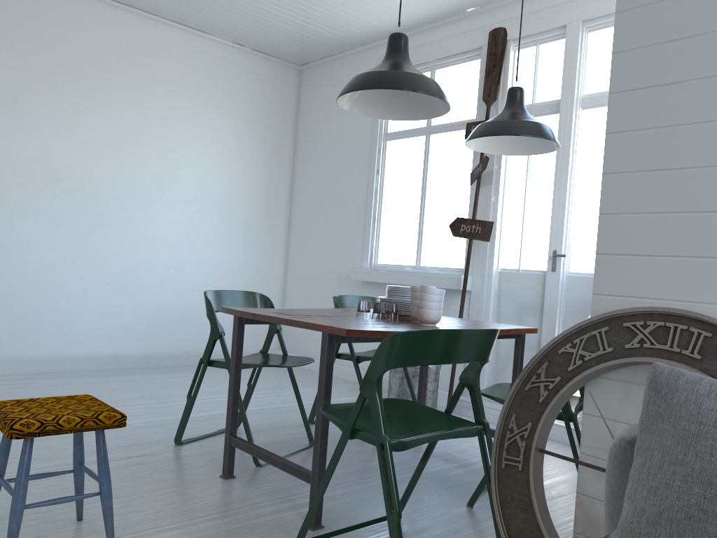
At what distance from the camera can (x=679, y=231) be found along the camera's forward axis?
2.08 meters

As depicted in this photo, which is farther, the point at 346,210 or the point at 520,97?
the point at 346,210

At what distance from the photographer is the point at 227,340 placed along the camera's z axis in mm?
7263

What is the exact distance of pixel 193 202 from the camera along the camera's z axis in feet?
22.6

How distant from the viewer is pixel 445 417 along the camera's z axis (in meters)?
2.74

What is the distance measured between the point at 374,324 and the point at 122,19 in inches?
192

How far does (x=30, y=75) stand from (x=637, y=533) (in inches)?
242

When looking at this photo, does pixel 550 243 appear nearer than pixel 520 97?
No

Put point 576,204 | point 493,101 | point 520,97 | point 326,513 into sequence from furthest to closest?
point 493,101 > point 576,204 > point 520,97 > point 326,513

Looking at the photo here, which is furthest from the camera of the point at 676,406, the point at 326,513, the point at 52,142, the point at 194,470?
the point at 52,142

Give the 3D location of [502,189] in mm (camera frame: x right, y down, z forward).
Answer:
(1269, -800, 5474)

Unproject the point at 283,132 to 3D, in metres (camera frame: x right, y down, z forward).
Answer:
(-0.92, -1.82, 7.62)

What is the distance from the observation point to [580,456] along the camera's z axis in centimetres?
230

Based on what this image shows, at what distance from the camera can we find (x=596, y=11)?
484 cm

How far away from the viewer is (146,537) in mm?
2600

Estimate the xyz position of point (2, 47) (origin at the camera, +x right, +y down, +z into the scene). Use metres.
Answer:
(-3.18, -2.07, 5.54)

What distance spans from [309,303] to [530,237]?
2989mm

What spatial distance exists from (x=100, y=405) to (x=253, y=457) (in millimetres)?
1293

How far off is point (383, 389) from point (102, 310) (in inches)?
116

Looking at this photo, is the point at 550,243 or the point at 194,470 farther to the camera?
the point at 550,243

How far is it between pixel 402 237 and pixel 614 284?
165 inches

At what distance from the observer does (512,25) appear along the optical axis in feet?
17.7

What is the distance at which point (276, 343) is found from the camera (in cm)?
774
